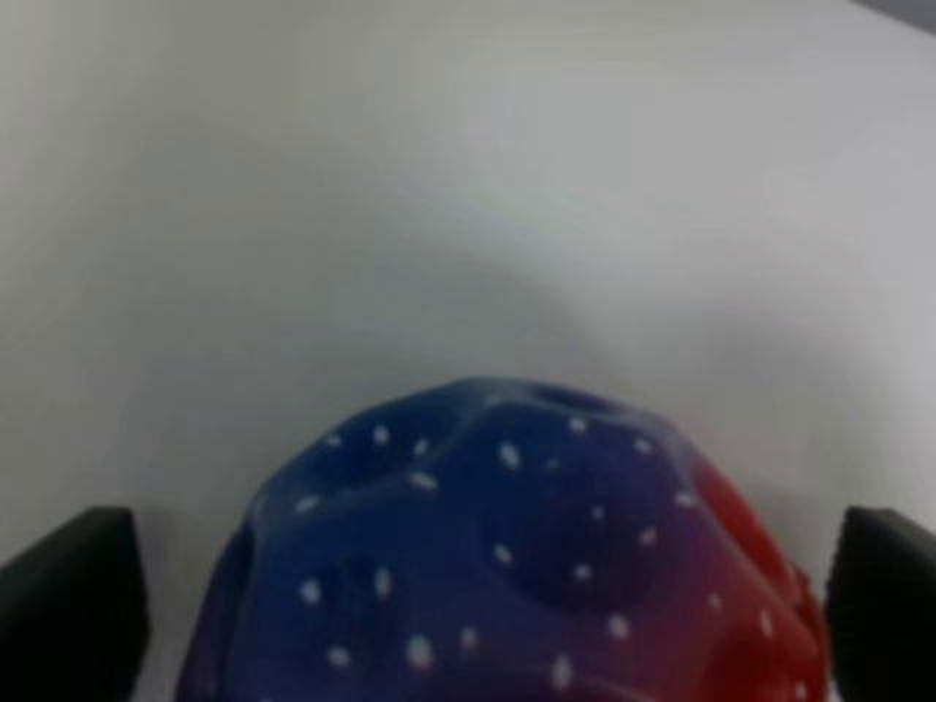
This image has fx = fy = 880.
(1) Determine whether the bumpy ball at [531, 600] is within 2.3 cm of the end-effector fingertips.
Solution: No.
